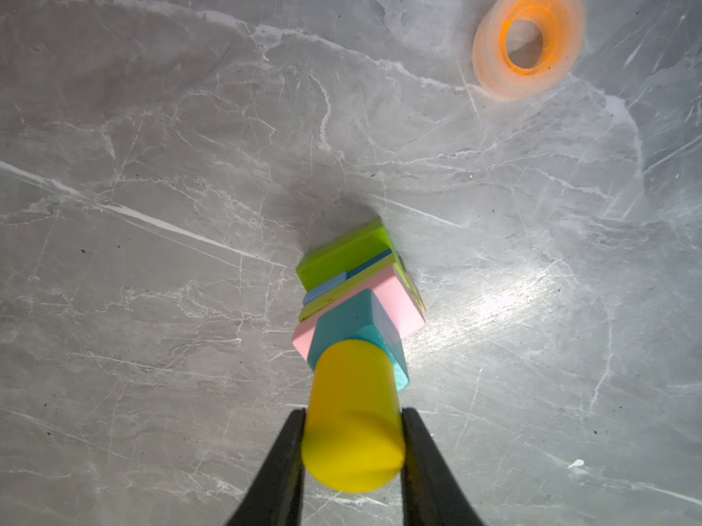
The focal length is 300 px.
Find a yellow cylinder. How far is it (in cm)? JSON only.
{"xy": [353, 441], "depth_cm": 8.0}
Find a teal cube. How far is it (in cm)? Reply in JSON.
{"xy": [356, 320], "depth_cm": 11.4}
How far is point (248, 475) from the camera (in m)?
0.273
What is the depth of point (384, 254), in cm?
17.2
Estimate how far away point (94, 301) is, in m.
0.229
